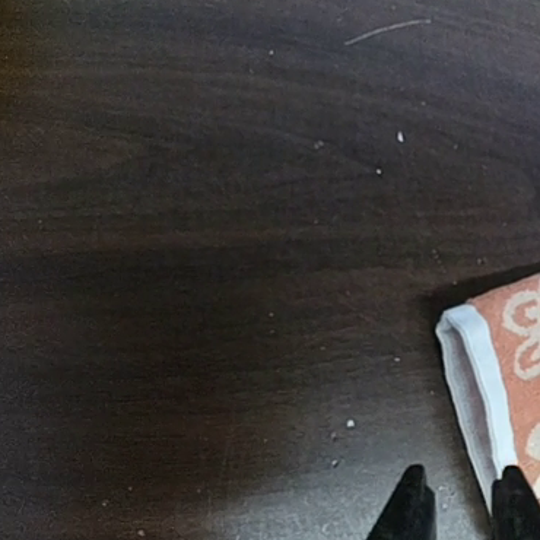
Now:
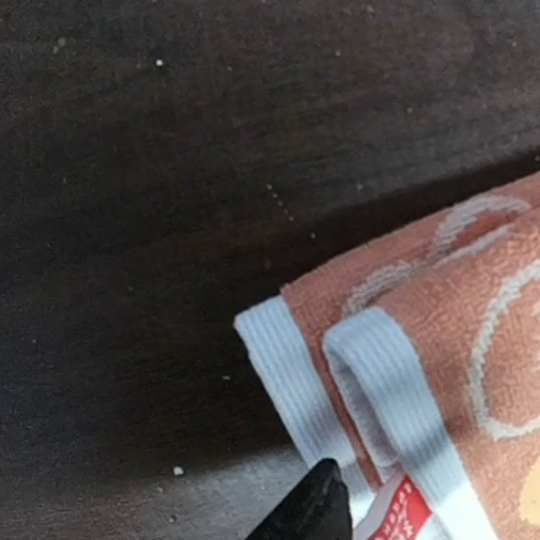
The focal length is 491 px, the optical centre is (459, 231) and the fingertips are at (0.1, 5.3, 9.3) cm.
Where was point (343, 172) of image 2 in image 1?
[472, 251]
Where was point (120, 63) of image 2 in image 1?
[356, 165]
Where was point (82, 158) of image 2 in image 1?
[329, 211]
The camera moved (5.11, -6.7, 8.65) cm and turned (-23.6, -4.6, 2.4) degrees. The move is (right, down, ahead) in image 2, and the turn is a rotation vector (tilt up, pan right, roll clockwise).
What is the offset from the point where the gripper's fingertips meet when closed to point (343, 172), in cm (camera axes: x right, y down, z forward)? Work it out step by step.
Same point in image 1: (472, 251)
Lens distortion: small
Without the rotation = (472, 251) rotated by (23.6, 4.6, -2.4) degrees = (511, 38)
Disparity in x = 511 - 343 = 168 px
Pixels from centre = 511 - 459 = 52 px
Depth = (focal length * move right - pixels from centre * move ahead) / disparity = (491 * 5.11 - 52 * 8.65) / 168 = (2509.01 - 449.8) / 168 = 2059.21 / 168 = 12.3 cm
Right of the camera = (x - centre x) * depth / focal length = (343 - 459) * 12.3 / 491 = -2.9 cm
Down from the camera = (y - centre y) * depth / focal length = (172 - 231) * 12.3 / 491 = -1.5 cm
From the fingertips = (right, down, depth) - fingertips = (-2.9, -1.5, 12.3) - (0.1, 5.3, 9.3) = (-3.0, -6.8, 3.0) cm
Between the fingers? no
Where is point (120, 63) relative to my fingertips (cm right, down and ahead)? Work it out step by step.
Same point in image 1: (356, 165)
Lens distortion: too large to triangulate
Depth by eye ≈ 9.5 cm
Right of the camera ≈ -8.2 cm
Down from the camera ≈ -4.1 cm
From the fingertips = (right, down, depth) - fingertips = (-8.2, -4.1, 9.5) - (0.1, 5.3, 9.3) = (-8.3, -9.4, 0.2) cm
Between the fingers? no
